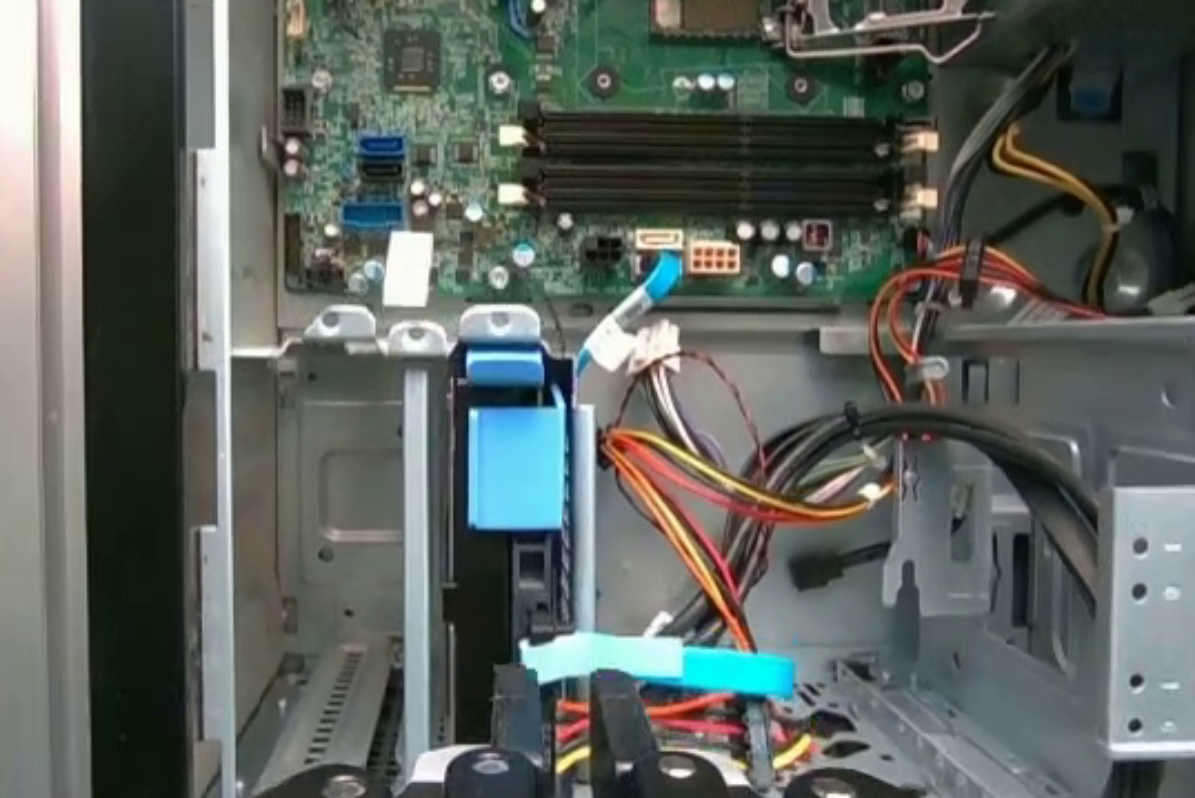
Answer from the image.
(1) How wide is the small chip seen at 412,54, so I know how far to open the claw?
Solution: 2.1 cm
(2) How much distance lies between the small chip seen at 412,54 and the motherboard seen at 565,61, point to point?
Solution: 5.7 cm
